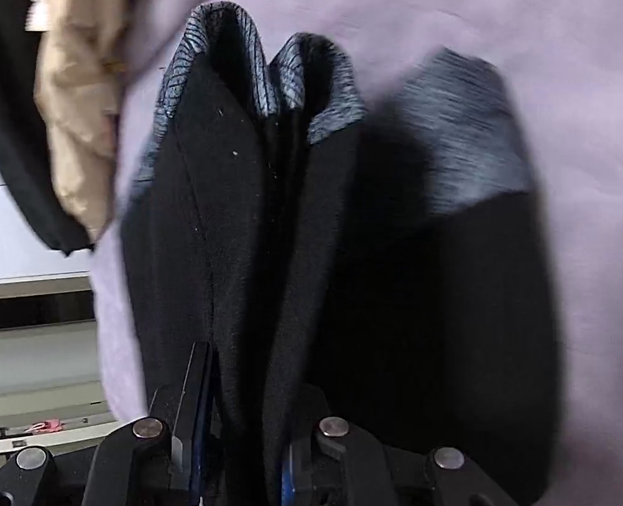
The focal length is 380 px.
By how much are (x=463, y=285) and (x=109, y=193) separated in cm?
54.3

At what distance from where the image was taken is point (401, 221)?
0.507 ft

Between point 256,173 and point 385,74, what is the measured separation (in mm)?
108

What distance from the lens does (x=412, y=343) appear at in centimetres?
15.1

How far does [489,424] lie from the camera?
13.2cm

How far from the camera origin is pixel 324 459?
7.9 centimetres

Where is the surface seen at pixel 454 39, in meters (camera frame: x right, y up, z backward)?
(0.069, 0.094, -0.144)

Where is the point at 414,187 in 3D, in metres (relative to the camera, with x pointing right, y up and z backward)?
(0.043, 0.026, -0.151)

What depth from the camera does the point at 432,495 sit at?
0.218 feet

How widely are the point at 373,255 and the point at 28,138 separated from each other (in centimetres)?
51.2

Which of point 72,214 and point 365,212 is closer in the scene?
point 365,212

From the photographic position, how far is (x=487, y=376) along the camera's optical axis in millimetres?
134

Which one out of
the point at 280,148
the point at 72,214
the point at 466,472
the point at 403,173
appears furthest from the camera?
the point at 72,214

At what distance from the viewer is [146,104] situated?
0.414m

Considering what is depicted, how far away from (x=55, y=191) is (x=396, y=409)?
556 mm

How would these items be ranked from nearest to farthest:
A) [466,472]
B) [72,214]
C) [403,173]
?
[466,472]
[403,173]
[72,214]

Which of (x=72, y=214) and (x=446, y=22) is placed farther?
(x=72, y=214)

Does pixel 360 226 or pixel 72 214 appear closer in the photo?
pixel 360 226

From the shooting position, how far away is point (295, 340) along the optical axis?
3.74 inches

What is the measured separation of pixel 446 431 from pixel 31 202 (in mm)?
623

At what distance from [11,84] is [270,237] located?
0.484 metres

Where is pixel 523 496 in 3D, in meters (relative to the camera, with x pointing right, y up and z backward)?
(0.096, -0.099, -0.120)

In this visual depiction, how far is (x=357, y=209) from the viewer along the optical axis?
0.164 meters
